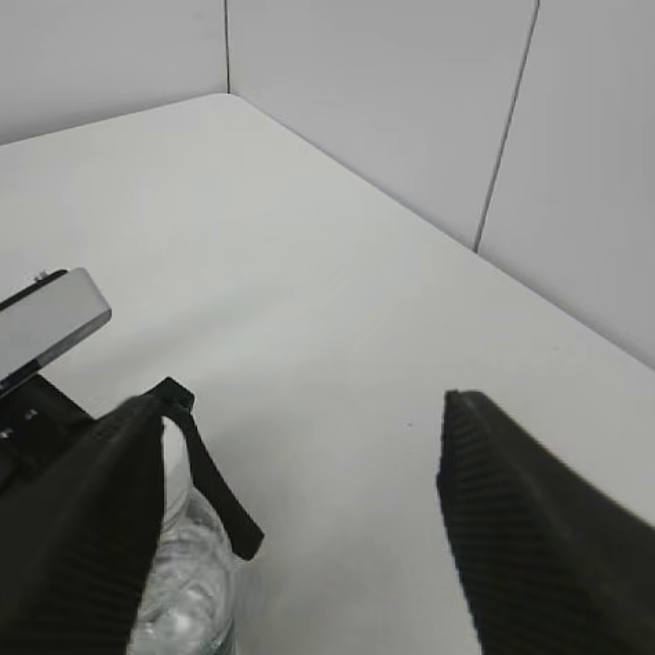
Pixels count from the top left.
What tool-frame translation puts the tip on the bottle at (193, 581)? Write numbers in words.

four centimetres to the left, then eleven centimetres down, then seven centimetres forward

